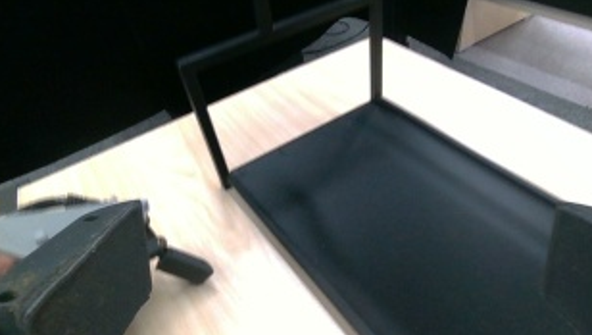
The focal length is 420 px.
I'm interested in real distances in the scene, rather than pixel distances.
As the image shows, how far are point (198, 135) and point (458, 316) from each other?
0.332 metres

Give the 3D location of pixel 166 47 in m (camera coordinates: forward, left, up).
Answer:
(1.283, 0.389, 0.360)

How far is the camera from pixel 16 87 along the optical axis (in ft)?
3.691

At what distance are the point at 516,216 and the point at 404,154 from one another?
10.9 cm

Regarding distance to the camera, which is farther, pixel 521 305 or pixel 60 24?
pixel 60 24

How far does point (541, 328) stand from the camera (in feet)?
0.807

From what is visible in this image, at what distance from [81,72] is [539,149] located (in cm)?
118.9

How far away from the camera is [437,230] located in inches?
12.30

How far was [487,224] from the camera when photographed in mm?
312

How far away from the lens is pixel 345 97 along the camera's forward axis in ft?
1.585

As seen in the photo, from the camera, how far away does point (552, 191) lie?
1.092 feet

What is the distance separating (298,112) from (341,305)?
0.247 meters

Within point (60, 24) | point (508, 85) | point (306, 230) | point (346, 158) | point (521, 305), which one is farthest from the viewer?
point (508, 85)

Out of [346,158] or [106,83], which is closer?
[346,158]

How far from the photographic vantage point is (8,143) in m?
1.188

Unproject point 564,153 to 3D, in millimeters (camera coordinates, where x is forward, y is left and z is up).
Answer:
(367, -240, 13)

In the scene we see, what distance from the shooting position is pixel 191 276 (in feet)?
1.019

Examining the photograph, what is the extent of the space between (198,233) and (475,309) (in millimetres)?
227

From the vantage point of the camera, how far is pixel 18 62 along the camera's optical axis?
1100mm

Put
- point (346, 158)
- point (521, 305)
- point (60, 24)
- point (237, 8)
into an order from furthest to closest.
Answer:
point (237, 8) > point (60, 24) > point (346, 158) > point (521, 305)

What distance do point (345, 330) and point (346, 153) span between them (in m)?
0.172

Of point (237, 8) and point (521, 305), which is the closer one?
point (521, 305)

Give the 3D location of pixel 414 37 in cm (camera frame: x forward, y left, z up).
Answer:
(157.1, -44.3, 48.3)
